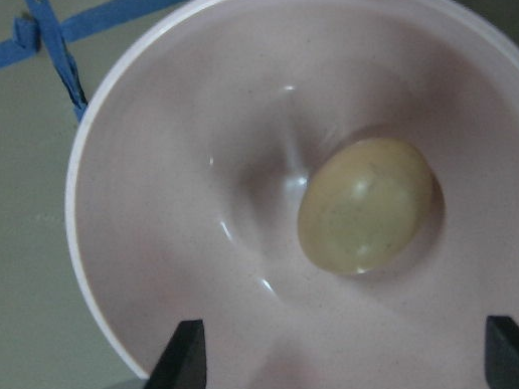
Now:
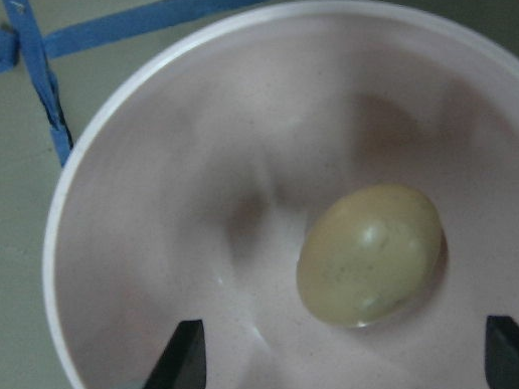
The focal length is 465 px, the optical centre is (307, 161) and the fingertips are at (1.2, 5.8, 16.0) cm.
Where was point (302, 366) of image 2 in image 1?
[312, 317]
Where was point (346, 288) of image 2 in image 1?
[344, 239]
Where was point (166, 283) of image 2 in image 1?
[184, 245]
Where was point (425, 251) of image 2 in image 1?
[415, 198]
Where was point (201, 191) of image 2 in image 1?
[210, 156]
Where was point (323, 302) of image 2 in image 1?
[324, 253]
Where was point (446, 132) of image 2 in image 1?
[433, 90]
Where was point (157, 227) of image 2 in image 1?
[170, 192]
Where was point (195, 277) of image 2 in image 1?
[210, 238]
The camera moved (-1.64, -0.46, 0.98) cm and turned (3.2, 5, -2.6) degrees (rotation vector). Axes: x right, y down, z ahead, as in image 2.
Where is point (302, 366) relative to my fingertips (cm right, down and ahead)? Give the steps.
Same point in image 1: (312, 317)
Lens distortion: small
Without the rotation = (312, 317) rotated by (-3.2, -5, 2.6) degrees = (263, 346)
Shift in x = 263 - 302 = -39 px
Pixels from centre = 263 - 307 = -44 px
Depth = (focal length * move right - pixels from centre * move ahead) / shift = (465 * (-1.64) - (-44) * 0.98) / (-39) = (-762.6 - (-43.12)) / (-39) = -719.48 / (-39) = 18.4 cm
Right of the camera = (x - centre x) * depth / focal length = (302 - 307) * 18.4 / 465 = -0.2 cm
Down from the camera = (y - centre y) * depth / focal length = (366 - 161) * 18.4 / 465 = 8.1 cm
From the fingertips = (right, down, depth) - fingertips = (-0.2, 8.1, 18.4) - (1.2, 5.8, 16.0) = (-1.4, 2.3, 2.4) cm
Would the fingertips close on that exact spot? no
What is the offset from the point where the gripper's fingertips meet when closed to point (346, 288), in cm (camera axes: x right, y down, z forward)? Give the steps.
Same point in image 1: (344, 239)
Lens distortion: small
Without the rotation = (344, 239) rotated by (-3.2, -5, 2.6) degrees = (299, 266)
Shift in x = 299 - 346 = -47 px
Pixels from centre = 299 - 307 = -8 px
Depth = (focal length * move right - pixels from centre * move ahead) / shift = (465 * (-1.64) - (-8) * 0.98) / (-47) = (-762.6 - (-7.84)) / (-47) = -754.76 / (-47) = 16.1 cm
Right of the camera = (x - centre x) * depth / focal length = (346 - 307) * 16.1 / 465 = 1.4 cm
Down from the camera = (y - centre y) * depth / focal length = (288 - 161) * 16.1 / 465 = 4.4 cm
From the fingertips = (right, down, depth) - fingertips = (1.4, 4.4, 16.1) - (1.2, 5.8, 16.0) = (0.2, -1.4, 0.1) cm
Would the fingertips close on that exact spot? maybe
